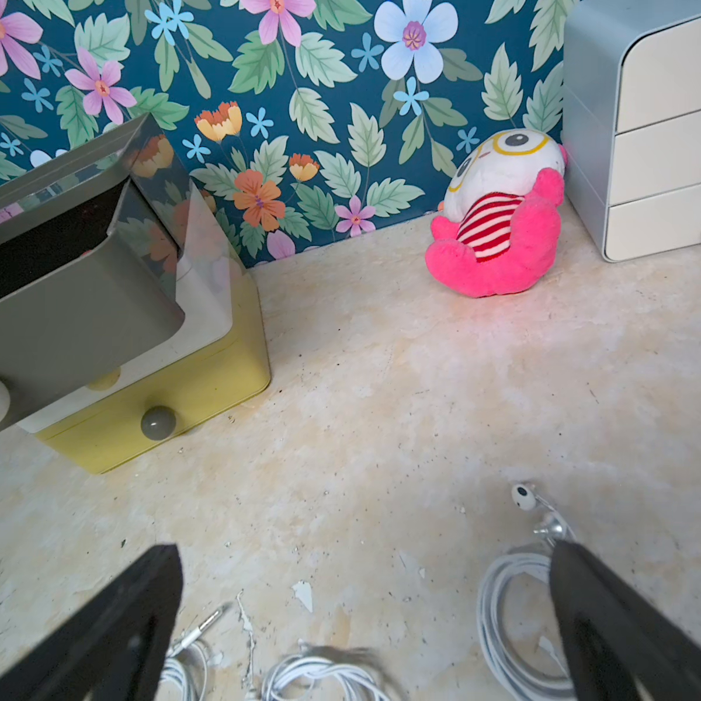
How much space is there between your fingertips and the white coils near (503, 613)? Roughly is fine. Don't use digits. seventeen centimetres
